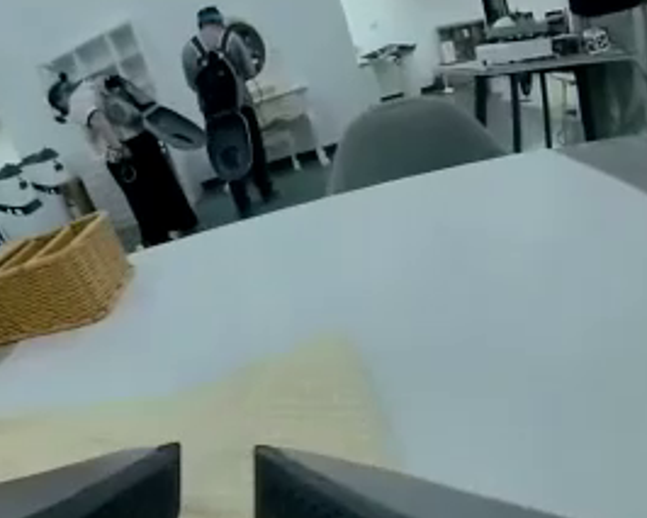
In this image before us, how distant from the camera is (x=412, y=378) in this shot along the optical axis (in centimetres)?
22.0

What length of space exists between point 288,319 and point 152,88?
3685 millimetres

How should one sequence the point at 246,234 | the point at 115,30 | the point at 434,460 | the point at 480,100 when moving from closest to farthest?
1. the point at 434,460
2. the point at 246,234
3. the point at 480,100
4. the point at 115,30

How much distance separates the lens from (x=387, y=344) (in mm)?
250

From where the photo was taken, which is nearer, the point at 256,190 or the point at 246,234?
the point at 246,234

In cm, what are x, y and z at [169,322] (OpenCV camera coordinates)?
(-14.3, 6.0, 31.9)

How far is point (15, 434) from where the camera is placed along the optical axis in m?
0.189

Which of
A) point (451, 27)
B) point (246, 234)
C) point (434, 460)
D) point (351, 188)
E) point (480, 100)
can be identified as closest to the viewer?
point (434, 460)

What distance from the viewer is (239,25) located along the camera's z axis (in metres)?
3.096

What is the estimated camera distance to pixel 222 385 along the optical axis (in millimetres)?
233

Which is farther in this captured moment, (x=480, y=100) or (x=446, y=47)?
(x=446, y=47)

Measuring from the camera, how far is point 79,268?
1.049ft

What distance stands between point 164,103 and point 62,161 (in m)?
1.369

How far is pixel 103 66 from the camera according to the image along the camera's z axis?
2.924m

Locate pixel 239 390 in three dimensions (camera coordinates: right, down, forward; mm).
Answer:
(-52, 87, 229)

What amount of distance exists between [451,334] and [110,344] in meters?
0.293

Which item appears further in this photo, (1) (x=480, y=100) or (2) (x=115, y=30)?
(2) (x=115, y=30)

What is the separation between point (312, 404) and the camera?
213 millimetres

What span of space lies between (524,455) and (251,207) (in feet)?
9.401

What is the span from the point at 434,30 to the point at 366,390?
6.538 meters

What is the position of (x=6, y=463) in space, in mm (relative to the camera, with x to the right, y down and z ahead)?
(-207, 144, 167)

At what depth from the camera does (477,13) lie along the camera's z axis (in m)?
5.269

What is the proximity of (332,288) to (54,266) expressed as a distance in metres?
0.277
